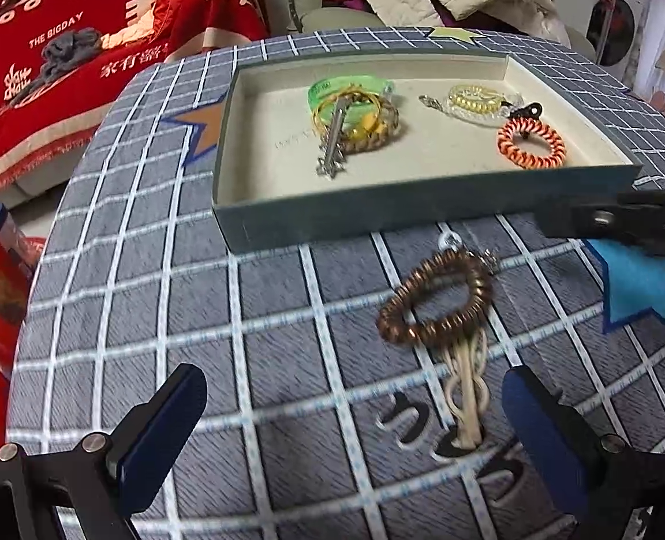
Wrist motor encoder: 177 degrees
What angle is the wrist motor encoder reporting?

The wrist motor encoder reads 177 degrees.

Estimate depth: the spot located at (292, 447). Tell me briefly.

Looks like 12.7 centimeters.

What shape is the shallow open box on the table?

Rectangular

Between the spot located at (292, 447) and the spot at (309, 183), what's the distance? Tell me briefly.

About 15.4 centimeters apart.

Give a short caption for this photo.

Robot gripper near bracelets on a checked tablecloth

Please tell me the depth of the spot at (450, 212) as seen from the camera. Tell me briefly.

The camera is 18.9 centimeters from the spot at (450, 212).

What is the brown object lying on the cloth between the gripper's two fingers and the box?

A beaded bracelet

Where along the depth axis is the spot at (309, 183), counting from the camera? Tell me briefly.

The camera is 21.8 centimeters from the spot at (309, 183).

